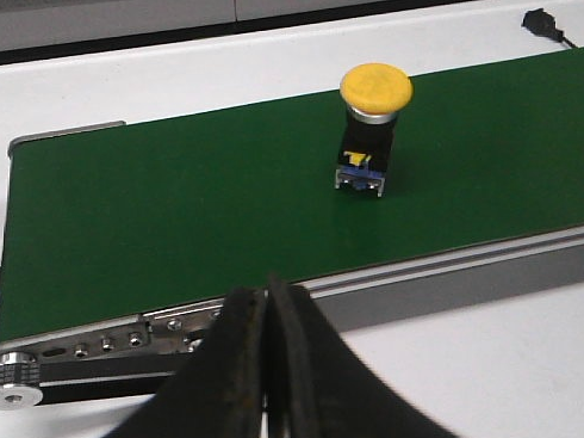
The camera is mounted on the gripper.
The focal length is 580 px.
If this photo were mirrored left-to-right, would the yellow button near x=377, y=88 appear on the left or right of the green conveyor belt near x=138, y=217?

left

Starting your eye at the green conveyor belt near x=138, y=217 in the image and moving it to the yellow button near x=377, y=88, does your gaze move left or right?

right

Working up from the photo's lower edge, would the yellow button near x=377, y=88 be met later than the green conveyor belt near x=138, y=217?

yes

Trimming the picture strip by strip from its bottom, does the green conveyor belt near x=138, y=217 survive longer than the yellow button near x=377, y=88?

no

